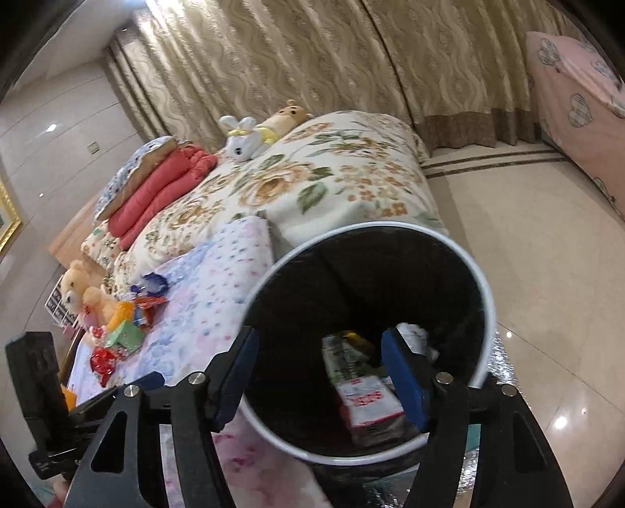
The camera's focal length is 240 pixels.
need distance the folded quilt at (156, 192) to the bin at (479, 276)
In centimeters, please.
110.7 cm
What's the camera depth reading for the point at (396, 176)? In centimeters, please.
43.8 cm
Please determine how far apart the point at (415, 241) and the bedspread at (332, 172) are. In centimeters, please.
27.4 cm
Which of the bedspread at (332, 172) and the folded quilt at (156, 192) is the camera farther from?
the folded quilt
How far away does the point at (230, 191) sit from the point where this was shot? In centimeters, please.
59.8 cm
I'm trying to figure out how much farther back the point at (203, 102) is than the bin at (479, 276). Any idea? In centimeters, please.
109.4 cm
Estimate, in the real 3D scene, the distance from the point at (203, 102) to the point at (281, 205). In centimeters, please.
148.3 cm
